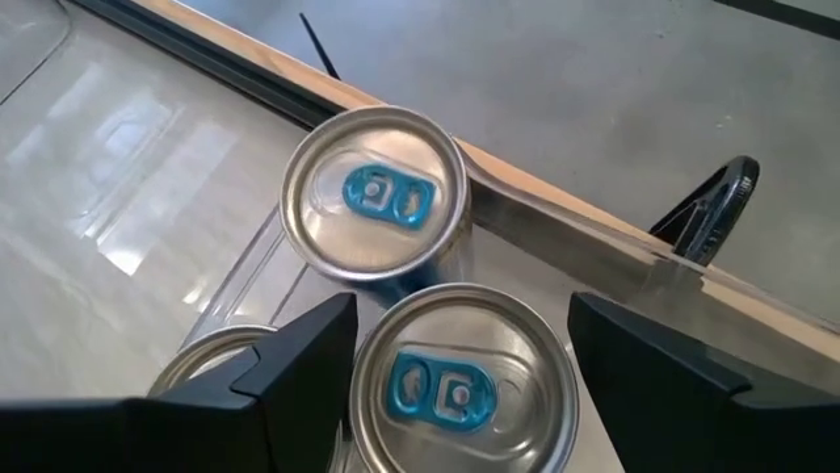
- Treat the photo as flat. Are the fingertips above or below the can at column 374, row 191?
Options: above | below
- below
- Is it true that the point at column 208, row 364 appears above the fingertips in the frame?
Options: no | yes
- no
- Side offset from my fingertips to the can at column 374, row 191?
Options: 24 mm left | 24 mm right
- 24 mm left
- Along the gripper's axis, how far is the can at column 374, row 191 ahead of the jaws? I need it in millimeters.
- 12 mm
